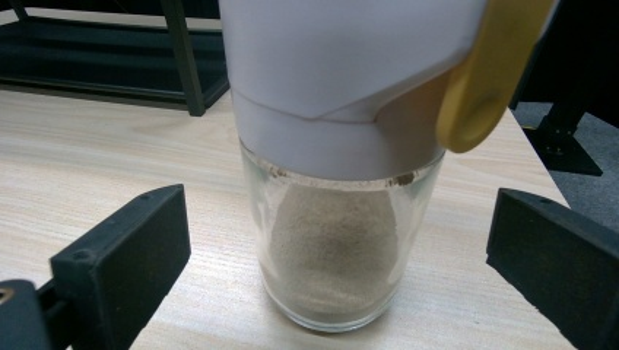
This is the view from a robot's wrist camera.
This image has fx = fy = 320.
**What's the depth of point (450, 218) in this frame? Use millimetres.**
188 mm

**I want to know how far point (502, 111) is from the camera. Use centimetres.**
6.0 cm

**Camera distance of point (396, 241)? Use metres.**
0.096 m

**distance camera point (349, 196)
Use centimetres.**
7.8 cm

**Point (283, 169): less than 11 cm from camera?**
yes

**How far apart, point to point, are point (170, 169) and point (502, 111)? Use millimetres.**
211 mm

